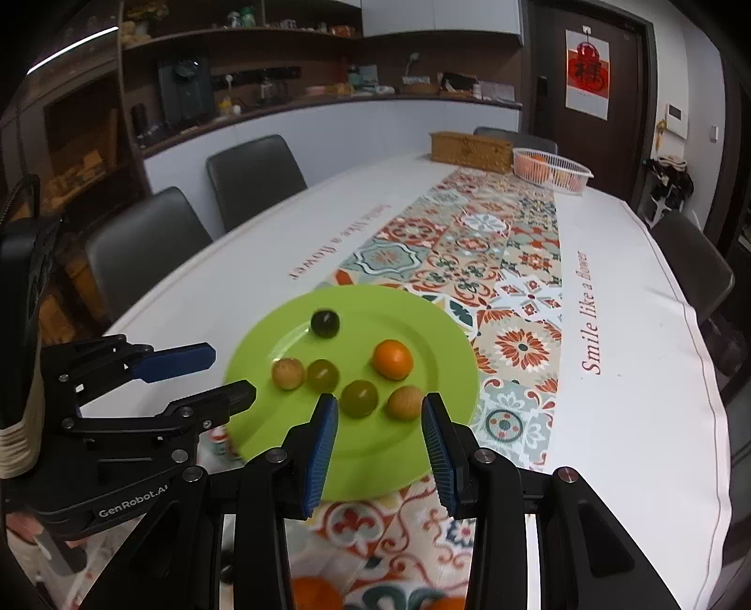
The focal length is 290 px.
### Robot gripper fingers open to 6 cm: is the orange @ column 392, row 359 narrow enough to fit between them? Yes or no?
yes

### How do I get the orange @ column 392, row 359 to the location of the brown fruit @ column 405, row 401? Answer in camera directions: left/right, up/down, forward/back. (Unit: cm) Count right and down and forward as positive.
(+0.8, +2.8, -2.3)

